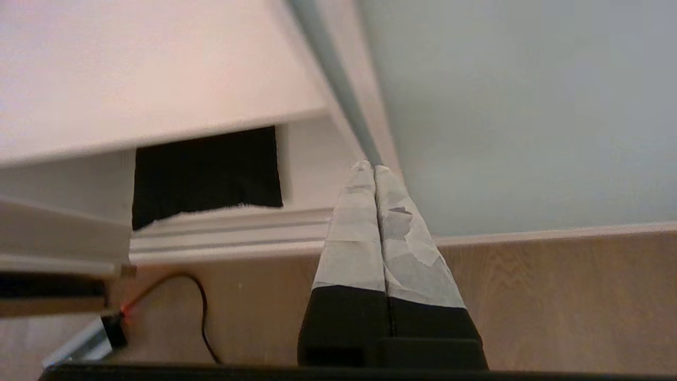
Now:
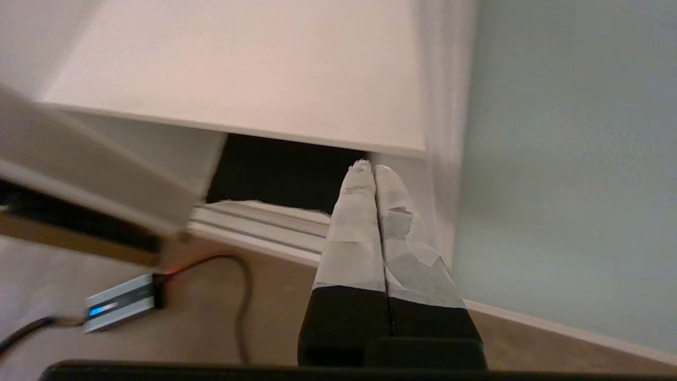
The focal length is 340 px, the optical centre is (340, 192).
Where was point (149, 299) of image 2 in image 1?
[105, 342]
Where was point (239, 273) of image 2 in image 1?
[194, 287]
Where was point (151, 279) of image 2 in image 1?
[101, 322]
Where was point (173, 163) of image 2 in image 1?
[89, 200]
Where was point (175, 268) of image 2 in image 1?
[125, 304]
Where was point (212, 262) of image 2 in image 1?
[163, 286]
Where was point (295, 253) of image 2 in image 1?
[237, 250]
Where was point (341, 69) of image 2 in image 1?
[202, 64]
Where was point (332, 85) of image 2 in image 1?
[198, 81]
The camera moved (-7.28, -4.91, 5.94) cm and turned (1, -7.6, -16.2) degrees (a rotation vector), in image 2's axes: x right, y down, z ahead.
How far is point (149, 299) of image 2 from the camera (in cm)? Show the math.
Match in image 1: (105, 342)
Lens distortion: small
Corrected for the turn = (105, 342) rotated by (-1, 7.6, 16.2) degrees = (135, 276)
Shift in y = 276 − 299 = -23 px
Pixels from centre = 276 − 192 = 84 px
Depth = (focal length × move down − pixels from centre × move ahead) / shift = (340 × (-4.91) − 84 × 5.94) / (-23) = (-1669.4 − 498.96) / (-23) = -2168.36 / (-23) = 94.3 cm
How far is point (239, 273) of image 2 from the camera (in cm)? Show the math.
Match in image 1: (194, 287)
Lens distortion: small
Corrected for the turn = (194, 287) rotated by (-1, 7.6, 16.2) degrees = (224, 252)
Shift in y = 252 − 273 = -21 px
Pixels from centre = 252 − 192 = 60 px
Depth = (focal length × move down − pixels from centre × move ahead) / shift = (340 × (-4.91) − 60 × 5.94) / (-21) = (-1669.4 − 356.4) / (-21) = -2025.8 / (-21) = 96.5 cm
